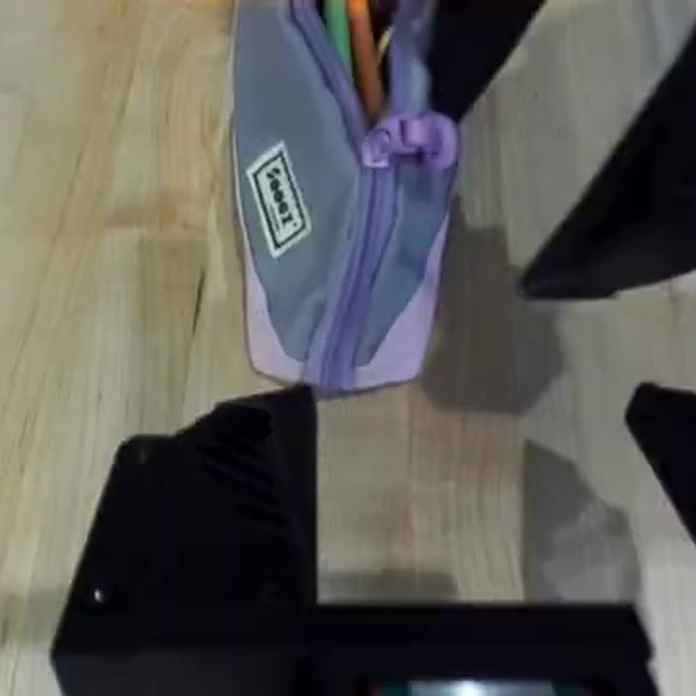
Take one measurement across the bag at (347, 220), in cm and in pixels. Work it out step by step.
Real size ≈ 11.6 cm
Endpoints: (347, 60), (347, 391)
Size in the image = 391 - 60 = 331 px
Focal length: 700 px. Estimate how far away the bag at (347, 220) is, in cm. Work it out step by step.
Depth = focal length × real size / size in the image = 700 × 11.6 / 331 = 24.5 cm
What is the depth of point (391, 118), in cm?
22.4
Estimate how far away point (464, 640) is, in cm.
7.8
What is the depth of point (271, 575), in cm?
9.7
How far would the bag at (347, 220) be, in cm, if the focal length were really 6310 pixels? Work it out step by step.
Depth = focal length × real size / size in the image = 6310 × 11.6 / 331 = 221.1 cm
